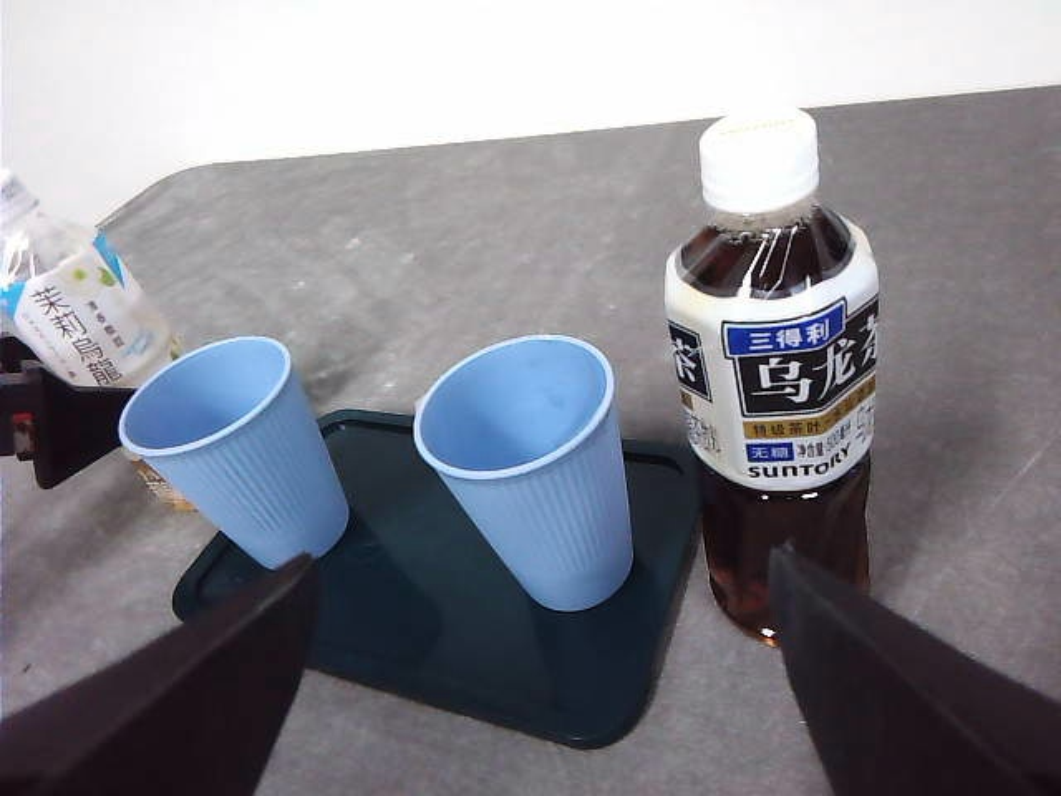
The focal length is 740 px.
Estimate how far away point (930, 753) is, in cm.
7.9
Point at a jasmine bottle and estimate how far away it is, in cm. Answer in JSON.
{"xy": [75, 305], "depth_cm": 35.4}
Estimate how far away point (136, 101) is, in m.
0.870
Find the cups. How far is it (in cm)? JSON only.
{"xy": [241, 450], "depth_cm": 32.9}
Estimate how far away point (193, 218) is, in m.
0.804
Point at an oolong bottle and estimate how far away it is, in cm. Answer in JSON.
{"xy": [771, 382], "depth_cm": 21.8}
